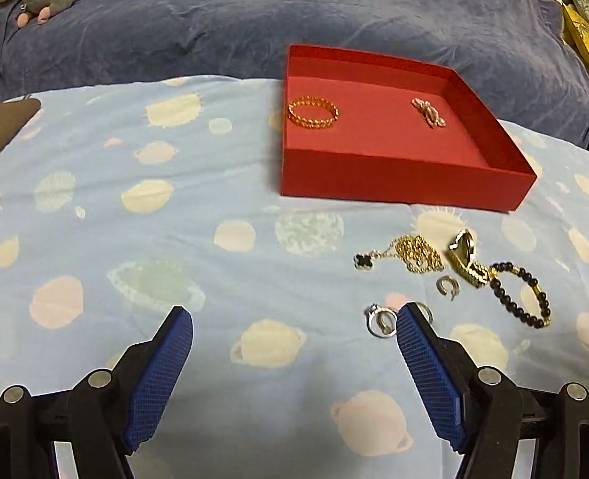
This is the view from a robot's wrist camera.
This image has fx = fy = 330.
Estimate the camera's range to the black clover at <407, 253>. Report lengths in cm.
24.7

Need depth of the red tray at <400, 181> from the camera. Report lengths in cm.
25.6

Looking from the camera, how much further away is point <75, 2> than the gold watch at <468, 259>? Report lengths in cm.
44.2

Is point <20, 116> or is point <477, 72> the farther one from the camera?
point <477, 72>

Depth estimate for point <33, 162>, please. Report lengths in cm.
26.6

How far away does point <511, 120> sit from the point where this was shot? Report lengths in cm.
79.7

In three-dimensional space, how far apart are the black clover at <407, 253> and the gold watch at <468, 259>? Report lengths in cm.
5.2

